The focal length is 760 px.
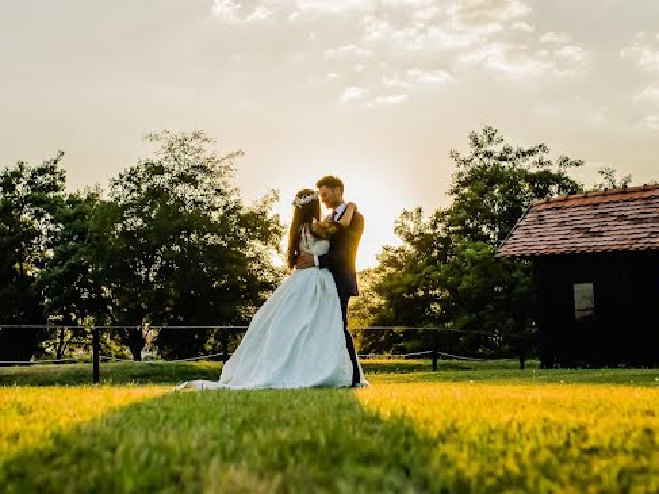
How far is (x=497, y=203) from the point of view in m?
42.4

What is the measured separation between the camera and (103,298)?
4810 centimetres

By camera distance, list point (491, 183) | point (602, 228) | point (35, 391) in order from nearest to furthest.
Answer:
point (35, 391)
point (602, 228)
point (491, 183)

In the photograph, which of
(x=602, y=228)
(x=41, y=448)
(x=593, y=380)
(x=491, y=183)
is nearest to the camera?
(x=41, y=448)

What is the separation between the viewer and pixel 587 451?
13.6 feet

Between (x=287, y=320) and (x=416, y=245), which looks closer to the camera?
(x=287, y=320)

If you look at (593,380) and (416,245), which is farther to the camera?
(416,245)

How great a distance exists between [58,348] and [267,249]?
53.6 ft

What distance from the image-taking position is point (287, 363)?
1033 cm

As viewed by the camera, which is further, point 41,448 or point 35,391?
point 35,391

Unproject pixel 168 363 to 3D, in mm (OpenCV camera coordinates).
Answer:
(-4650, 3332, 22068)

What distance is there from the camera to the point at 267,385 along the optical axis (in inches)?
391

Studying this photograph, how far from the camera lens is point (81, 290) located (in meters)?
47.1

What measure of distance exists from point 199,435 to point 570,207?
22030mm

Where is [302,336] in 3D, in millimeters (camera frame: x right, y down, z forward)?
(-375, 1213, 10522)

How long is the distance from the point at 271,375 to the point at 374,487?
706 cm

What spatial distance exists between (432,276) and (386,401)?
106ft

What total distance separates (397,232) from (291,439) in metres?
40.2

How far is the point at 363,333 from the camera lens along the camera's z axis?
4452 centimetres

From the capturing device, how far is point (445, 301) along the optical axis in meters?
39.4

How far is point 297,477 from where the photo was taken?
130 inches

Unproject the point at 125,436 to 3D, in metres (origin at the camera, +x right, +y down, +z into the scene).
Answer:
(-1.15, 1.06, 4.34)

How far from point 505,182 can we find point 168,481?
4083cm
